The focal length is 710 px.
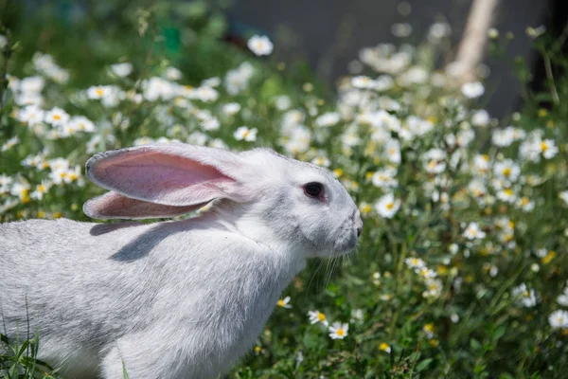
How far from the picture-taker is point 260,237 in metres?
2.43

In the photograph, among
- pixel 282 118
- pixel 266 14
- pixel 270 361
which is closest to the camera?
pixel 270 361

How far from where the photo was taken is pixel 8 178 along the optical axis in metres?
3.15

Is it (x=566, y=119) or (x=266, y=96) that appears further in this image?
(x=266, y=96)

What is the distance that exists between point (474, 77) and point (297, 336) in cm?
465

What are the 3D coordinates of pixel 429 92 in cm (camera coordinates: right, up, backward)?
(126, 84, -615)

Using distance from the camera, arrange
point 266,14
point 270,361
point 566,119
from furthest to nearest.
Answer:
point 266,14, point 566,119, point 270,361

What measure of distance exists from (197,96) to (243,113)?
93cm

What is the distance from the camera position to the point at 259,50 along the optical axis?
4.00 metres

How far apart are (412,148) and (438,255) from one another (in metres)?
0.50

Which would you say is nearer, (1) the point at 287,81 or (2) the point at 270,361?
(2) the point at 270,361

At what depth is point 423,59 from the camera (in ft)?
21.7

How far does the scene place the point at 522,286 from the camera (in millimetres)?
3268

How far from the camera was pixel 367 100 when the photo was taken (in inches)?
178

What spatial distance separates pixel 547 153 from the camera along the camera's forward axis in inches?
143

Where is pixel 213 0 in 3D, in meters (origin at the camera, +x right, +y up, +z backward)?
(-0.78, 2.08, -7.79)

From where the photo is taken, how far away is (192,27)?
23.9ft

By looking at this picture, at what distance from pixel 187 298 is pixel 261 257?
287 millimetres

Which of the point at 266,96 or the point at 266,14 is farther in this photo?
the point at 266,14

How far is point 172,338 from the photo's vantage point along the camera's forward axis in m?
2.18

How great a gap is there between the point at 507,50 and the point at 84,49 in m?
5.02

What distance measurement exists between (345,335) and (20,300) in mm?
1126

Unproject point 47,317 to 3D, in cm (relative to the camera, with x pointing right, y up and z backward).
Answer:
(-76, -41, -227)
